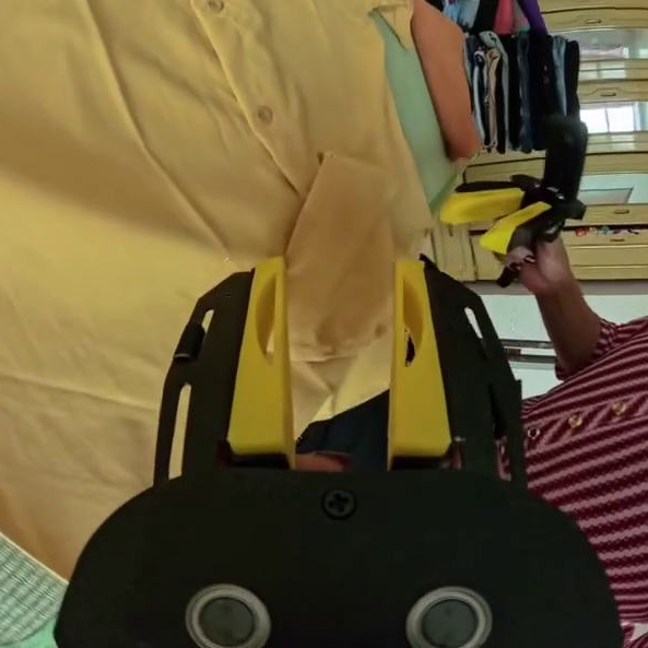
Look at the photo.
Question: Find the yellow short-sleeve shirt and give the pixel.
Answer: (x=95, y=99)

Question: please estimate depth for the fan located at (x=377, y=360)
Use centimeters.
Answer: fan not visible

